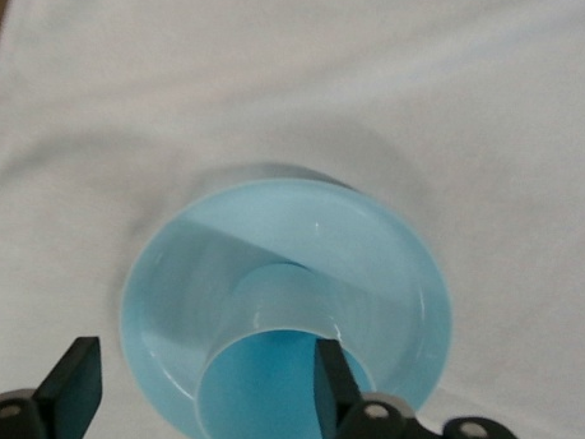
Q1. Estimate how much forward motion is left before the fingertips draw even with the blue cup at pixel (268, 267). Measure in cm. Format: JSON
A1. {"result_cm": 11.2}

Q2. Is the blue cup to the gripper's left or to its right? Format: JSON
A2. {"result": "right"}

